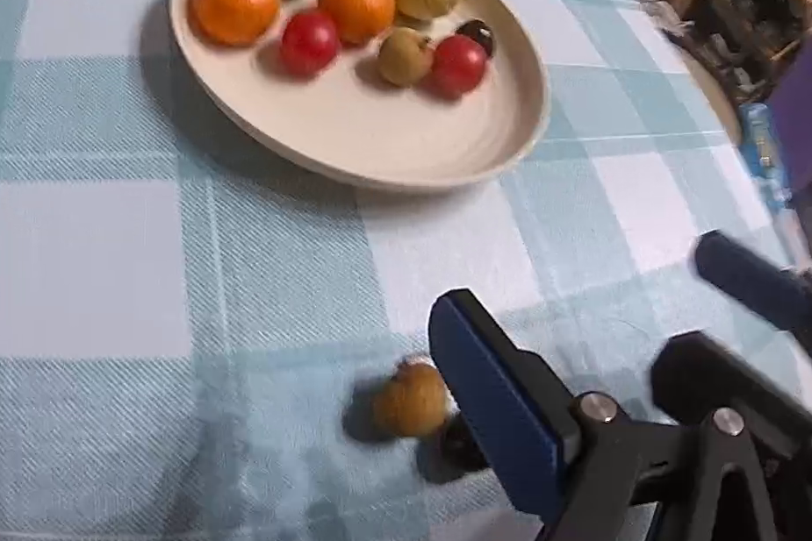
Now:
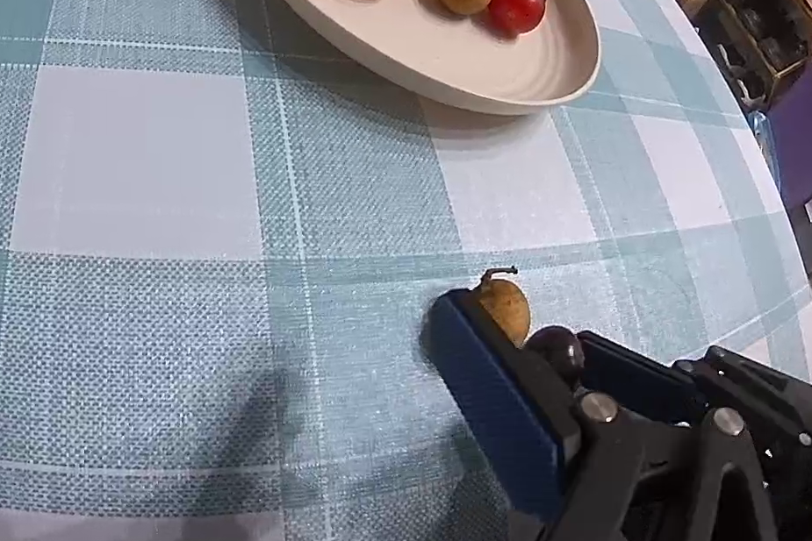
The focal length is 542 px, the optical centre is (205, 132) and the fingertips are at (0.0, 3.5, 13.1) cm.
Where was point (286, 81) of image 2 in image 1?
[218, 182]
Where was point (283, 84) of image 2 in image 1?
[215, 185]
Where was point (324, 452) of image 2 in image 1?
[249, 522]
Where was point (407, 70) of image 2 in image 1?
[329, 166]
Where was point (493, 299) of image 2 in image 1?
[406, 385]
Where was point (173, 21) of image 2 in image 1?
[113, 128]
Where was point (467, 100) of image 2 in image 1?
[395, 186]
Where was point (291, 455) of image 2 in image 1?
[218, 524]
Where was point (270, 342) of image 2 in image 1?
[199, 429]
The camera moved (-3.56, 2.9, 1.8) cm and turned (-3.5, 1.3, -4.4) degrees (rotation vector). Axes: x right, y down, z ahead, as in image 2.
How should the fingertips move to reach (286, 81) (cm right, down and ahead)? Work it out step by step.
In image 1: (218, 182)
Lens distortion: small
Without the rotation = (218, 182) rotated by (3.5, -1.3, 4.4) degrees = (203, 149)
Parallax in x = 203 - 286 = -83 px
Pixels from centre = 203 - 205 = -2 px
Depth = (focal length * move right - pixels from centre * move ahead) / parallax = (542 * (-3.56) - (-2) * 1.8) / (-83) = (-1929.52 - (-3.6)) / (-83) = -1925.92 / (-83) = 23.2 cm
Right of the camera = (x - centre x) * depth / focal length = (286 - 205) * 23.2 / 542 = 3.5 cm
Down from the camera = (y - centre y) * depth / focal length = (81 - 132) * 23.2 / 542 = -2.2 cm
From the fingertips = (right, down, depth) - fingertips = (3.5, -2.2, 23.2) - (0.0, 3.5, 13.1) = (3.5, -5.7, 10.1) cm
Between the fingers? no
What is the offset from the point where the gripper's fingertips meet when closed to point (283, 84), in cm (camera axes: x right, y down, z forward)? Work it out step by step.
In image 1: (215, 185)
Lens distortion: small
Without the rotation = (215, 185) rotated by (3.5, -1.3, 4.4) degrees = (200, 152)
Parallax in x = 200 - 283 = -83 px
Pixels from centre = 200 - 205 = -5 px
Depth = (focal length * move right - pixels from centre * move ahead) / parallax = (542 * (-3.56) - (-5) * 1.8) / (-83) = (-1929.52 - (-9)) / (-83) = -1920.52 / (-83) = 23.1 cm
Right of the camera = (x - centre x) * depth / focal length = (283 - 205) * 23.1 / 542 = 3.3 cm
Down from the camera = (y - centre y) * depth / focal length = (84 - 132) * 23.1 / 542 = -2.0 cm
From the fingertips = (right, down, depth) - fingertips = (3.3, -2.0, 23.1) - (0.0, 3.5, 13.1) = (3.3, -5.5, 10.0) cm
Between the fingers? no
